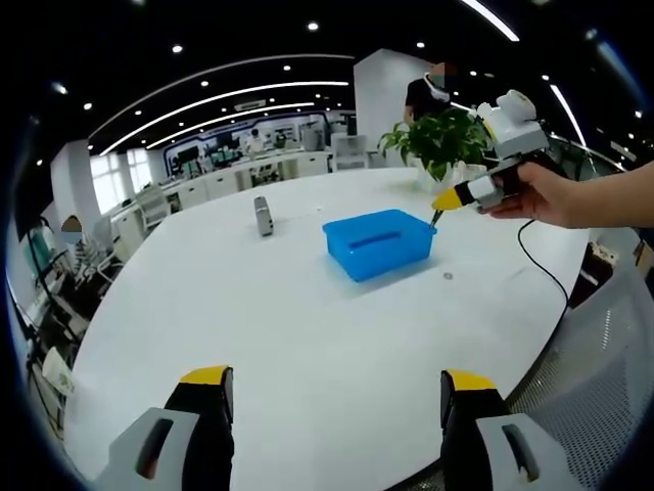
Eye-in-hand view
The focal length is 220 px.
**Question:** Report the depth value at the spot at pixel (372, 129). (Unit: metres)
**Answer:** About 2.91 meters from the camera.

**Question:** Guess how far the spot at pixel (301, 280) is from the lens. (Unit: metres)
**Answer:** Estimated at 0.33 meters.

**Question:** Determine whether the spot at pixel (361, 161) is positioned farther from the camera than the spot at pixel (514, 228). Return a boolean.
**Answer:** True

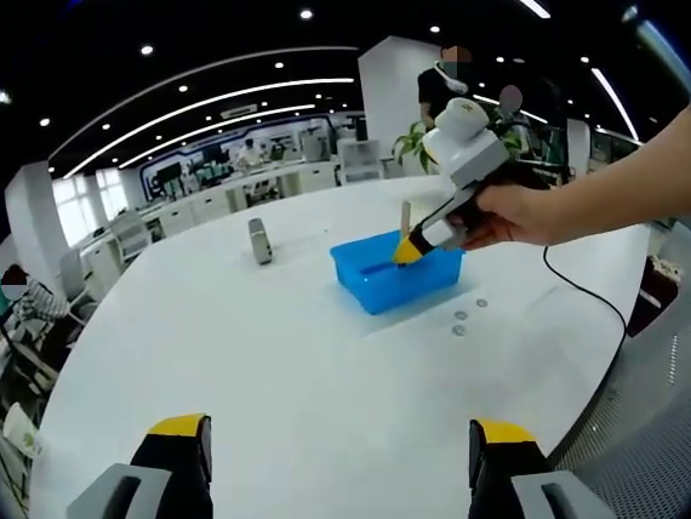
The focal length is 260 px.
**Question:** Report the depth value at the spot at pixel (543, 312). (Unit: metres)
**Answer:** About 0.27 meters from the camera.

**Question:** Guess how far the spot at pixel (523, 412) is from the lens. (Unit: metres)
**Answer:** Estimated at 0.16 meters.

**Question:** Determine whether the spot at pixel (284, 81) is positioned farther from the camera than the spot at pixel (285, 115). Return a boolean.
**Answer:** False

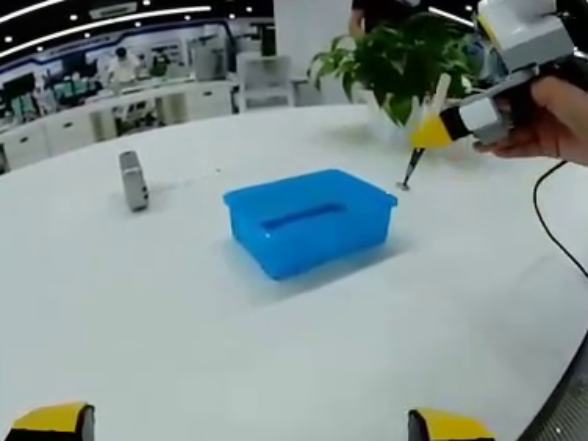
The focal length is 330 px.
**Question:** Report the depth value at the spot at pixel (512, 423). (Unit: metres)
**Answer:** About 0.17 meters from the camera.

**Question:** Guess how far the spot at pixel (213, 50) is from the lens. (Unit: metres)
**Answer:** Estimated at 2.98 meters.

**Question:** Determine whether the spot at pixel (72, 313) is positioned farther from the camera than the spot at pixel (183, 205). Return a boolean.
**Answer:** False

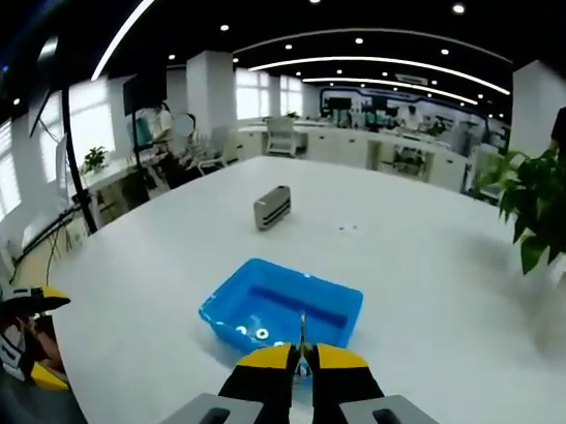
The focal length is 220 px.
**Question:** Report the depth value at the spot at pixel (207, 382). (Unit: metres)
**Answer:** About 0.18 meters from the camera.

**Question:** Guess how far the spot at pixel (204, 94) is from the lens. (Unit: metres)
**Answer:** Estimated at 3.40 meters.

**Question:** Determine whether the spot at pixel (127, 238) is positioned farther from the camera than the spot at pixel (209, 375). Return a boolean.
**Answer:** True

